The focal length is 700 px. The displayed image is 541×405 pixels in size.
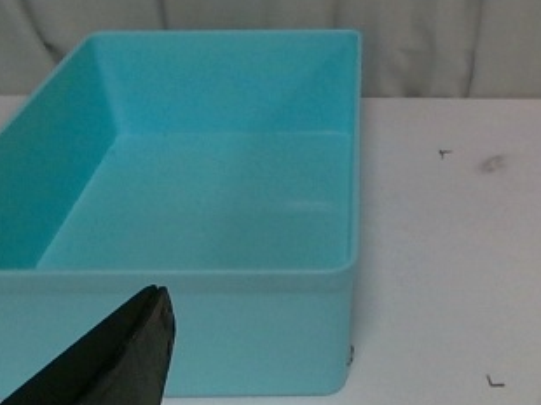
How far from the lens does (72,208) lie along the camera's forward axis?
57.6 cm

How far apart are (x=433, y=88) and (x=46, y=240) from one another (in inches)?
14.76

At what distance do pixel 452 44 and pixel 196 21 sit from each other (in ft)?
0.780

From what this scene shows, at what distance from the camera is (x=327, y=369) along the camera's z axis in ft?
1.298

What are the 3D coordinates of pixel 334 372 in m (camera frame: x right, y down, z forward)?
(0.037, 0.095, 0.397)

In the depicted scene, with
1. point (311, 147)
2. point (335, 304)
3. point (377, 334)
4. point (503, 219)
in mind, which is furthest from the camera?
point (311, 147)

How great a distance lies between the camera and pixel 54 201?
1.820ft

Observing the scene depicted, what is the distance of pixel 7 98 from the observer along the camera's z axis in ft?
2.418

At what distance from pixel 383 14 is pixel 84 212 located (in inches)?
11.92

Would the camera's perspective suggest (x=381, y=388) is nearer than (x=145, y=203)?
Yes

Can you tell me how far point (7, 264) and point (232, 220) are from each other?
154mm

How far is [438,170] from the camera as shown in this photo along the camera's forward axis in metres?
0.591

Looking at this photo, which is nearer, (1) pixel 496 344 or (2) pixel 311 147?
(1) pixel 496 344

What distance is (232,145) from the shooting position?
64.0 centimetres

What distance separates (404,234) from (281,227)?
9.1cm

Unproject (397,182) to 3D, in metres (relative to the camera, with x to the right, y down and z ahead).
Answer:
(0.107, -0.017, 0.580)

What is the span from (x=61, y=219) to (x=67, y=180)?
0.033m

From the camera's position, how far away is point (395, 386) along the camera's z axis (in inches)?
15.98

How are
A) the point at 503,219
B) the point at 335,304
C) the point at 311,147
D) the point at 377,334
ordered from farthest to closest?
the point at 311,147 > the point at 503,219 > the point at 377,334 > the point at 335,304

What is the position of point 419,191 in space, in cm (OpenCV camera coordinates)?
(12.3, -0.9, 56.4)

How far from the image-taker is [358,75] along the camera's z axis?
52.7 cm

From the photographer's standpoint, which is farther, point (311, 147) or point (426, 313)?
point (311, 147)

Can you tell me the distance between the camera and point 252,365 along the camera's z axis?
0.401m
